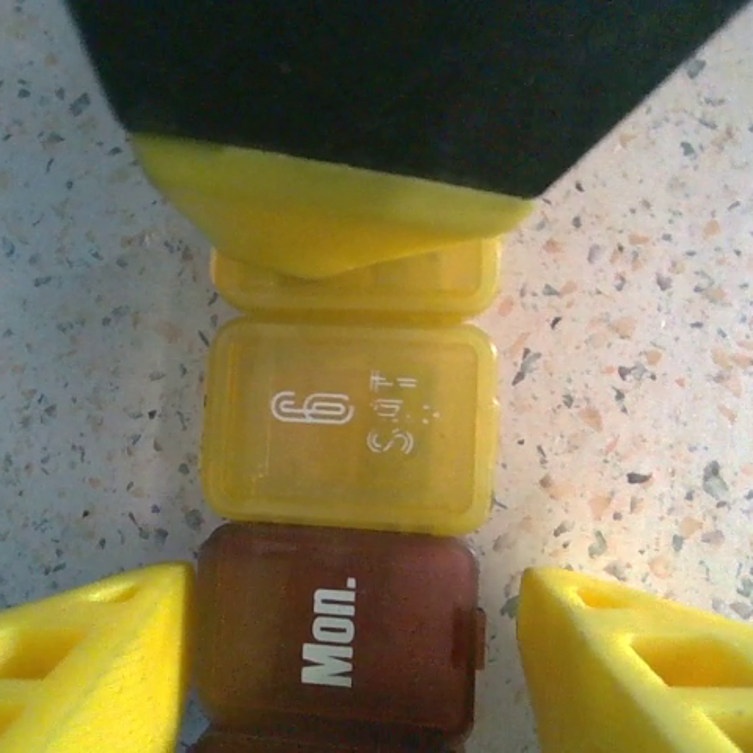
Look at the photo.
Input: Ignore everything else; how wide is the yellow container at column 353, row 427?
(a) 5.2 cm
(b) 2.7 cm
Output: b
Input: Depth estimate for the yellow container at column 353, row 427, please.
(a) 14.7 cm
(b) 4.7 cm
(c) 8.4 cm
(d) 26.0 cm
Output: c
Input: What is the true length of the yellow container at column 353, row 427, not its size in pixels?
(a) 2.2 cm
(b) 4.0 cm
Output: b
